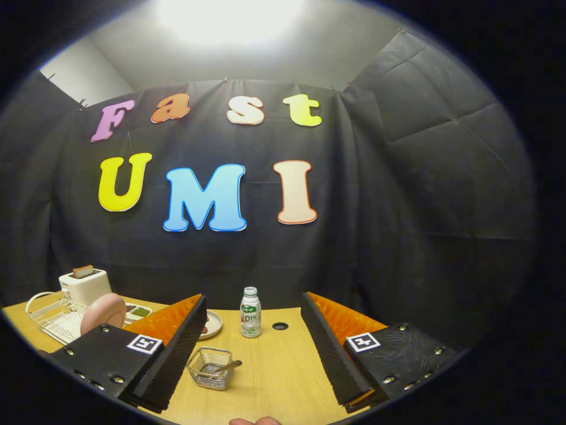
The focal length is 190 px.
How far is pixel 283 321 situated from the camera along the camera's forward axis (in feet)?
1.929

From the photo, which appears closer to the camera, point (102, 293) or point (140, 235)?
point (102, 293)

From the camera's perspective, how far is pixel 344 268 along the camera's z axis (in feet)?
2.628

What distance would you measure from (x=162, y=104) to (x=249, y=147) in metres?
0.606

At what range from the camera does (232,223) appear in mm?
729

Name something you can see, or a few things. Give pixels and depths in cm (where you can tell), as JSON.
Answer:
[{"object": "bottle", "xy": [251, 312], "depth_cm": 45.7}, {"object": "pink plate", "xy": [104, 312]}, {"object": "wire basket", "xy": [210, 369]}, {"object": "table", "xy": [275, 378]}, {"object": "dish rack", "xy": [58, 319]}]

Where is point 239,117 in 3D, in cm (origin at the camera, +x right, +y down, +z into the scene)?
(-19.4, -52.9, 80.7)

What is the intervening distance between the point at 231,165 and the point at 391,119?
715 mm

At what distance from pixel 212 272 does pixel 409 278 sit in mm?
746

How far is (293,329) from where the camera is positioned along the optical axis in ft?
1.743

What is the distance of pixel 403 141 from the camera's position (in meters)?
0.575

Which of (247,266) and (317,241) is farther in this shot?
(317,241)

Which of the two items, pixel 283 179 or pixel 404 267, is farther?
pixel 283 179

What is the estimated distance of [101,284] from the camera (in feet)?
1.419

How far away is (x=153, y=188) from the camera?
2.240 ft

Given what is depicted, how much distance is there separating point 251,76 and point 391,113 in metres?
0.823

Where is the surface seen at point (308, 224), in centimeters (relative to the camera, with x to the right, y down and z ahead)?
(10.4, 5.3, 78.8)

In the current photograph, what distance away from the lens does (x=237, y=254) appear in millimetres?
720
